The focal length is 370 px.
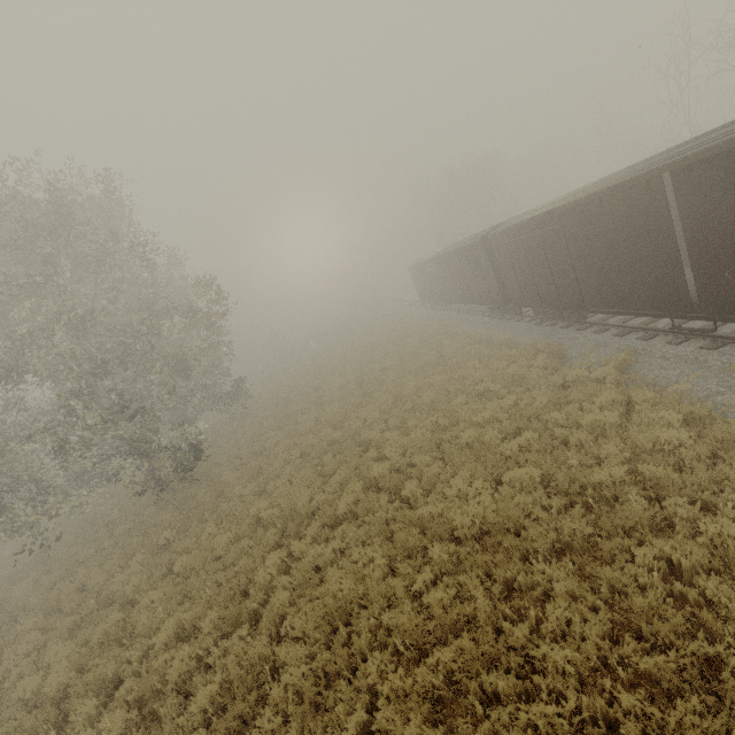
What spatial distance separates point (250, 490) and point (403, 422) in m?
6.70

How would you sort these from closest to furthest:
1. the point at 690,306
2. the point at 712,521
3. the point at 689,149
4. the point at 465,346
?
the point at 712,521 < the point at 689,149 < the point at 690,306 < the point at 465,346

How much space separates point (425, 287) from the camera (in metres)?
32.8

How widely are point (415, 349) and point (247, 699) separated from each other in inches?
816

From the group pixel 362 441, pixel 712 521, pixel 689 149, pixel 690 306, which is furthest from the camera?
pixel 362 441

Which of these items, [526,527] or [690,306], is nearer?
[526,527]

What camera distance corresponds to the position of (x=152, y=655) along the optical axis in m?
8.23

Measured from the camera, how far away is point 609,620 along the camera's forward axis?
502 centimetres

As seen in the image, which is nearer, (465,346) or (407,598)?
(407,598)

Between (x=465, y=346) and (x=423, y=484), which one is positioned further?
(x=465, y=346)

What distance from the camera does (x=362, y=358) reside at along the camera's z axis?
29875mm

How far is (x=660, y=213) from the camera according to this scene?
8.59 metres

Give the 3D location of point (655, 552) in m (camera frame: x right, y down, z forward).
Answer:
(4.45, 2.87, 5.68)

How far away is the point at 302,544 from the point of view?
29.9 ft

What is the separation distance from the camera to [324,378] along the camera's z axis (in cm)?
2819

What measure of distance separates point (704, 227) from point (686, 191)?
0.88m

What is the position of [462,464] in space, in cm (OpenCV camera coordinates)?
(260, 266, 1007)

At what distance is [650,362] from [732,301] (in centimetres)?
284

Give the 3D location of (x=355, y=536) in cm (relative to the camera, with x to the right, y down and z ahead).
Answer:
(-30, 415, 901)

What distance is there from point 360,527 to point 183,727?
4.65m

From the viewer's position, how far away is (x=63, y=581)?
13492 mm

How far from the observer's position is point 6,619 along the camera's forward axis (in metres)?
12.4
